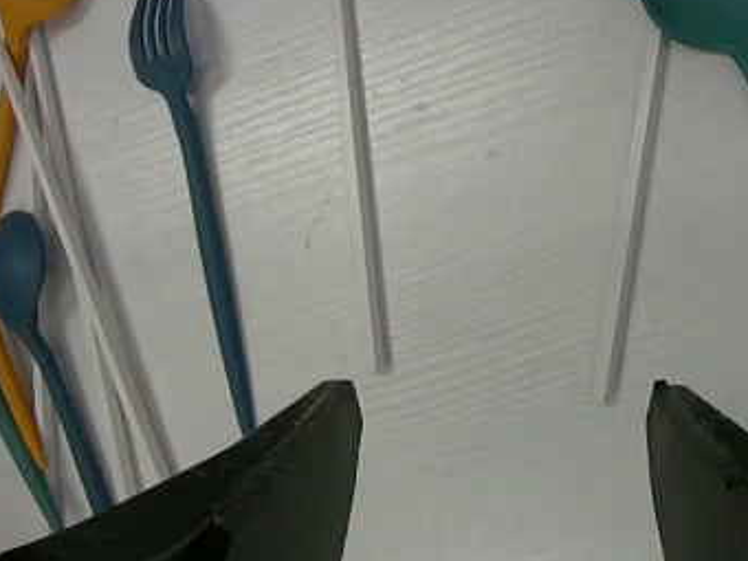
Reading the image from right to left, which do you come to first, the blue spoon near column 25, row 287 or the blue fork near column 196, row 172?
The blue fork.
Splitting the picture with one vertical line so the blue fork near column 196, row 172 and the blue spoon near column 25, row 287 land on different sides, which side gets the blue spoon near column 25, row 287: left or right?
Left.
